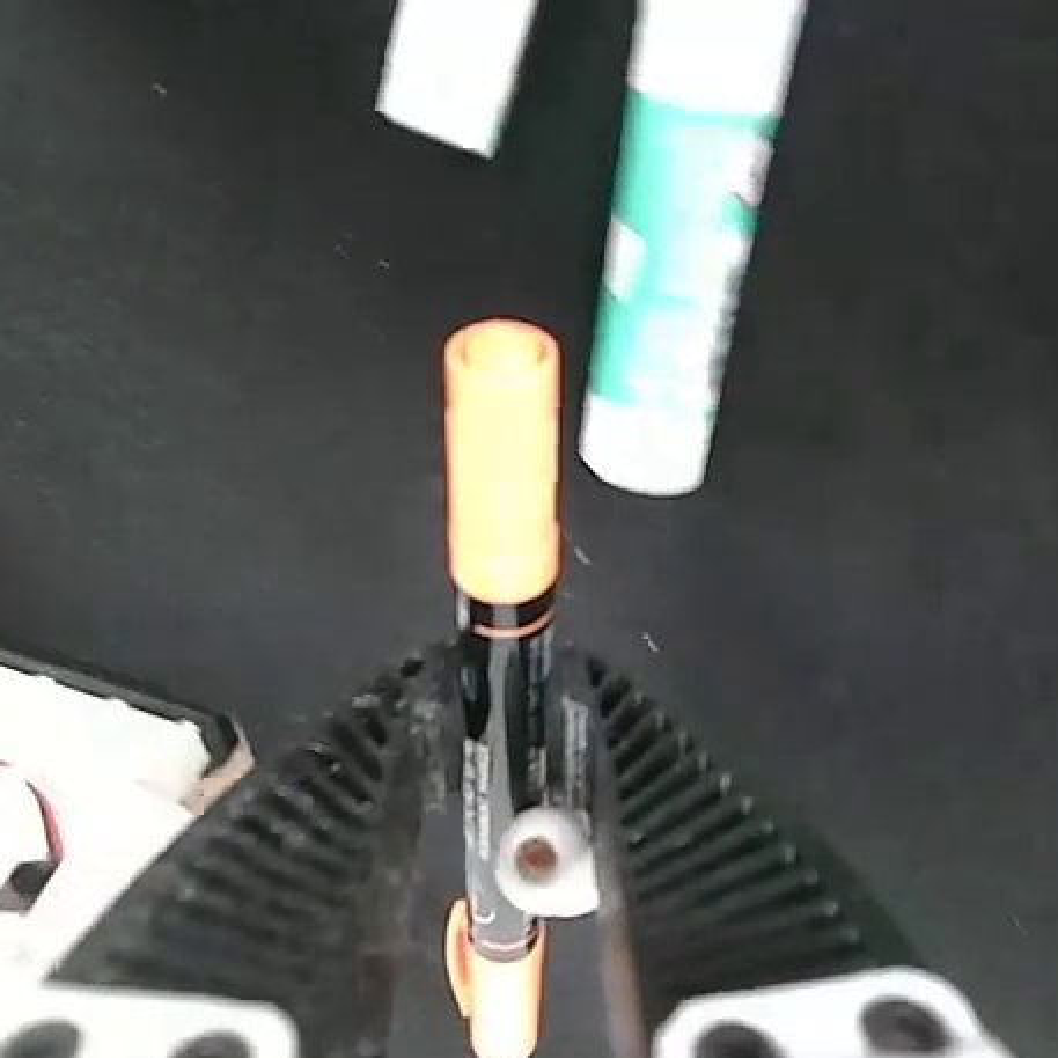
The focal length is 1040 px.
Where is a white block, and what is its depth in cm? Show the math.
Pixel: (454, 56)
Edge pixels: (387, 47), (514, 81)
Size in the image = √((514 - 387)² + (81 - 47)²) = 131 px
Actual size ≈ 1.8 cm
Distance from the camera = focal length · actual size / size in the image = 1040 · 1.8 / 131 = 14.3 cm
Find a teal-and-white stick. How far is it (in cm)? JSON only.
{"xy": [679, 258], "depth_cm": 16.2}
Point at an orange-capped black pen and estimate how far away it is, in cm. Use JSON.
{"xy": [501, 464], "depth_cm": 11.3}
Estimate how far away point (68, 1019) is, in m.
0.076
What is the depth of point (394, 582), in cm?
20.5
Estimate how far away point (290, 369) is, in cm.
18.5
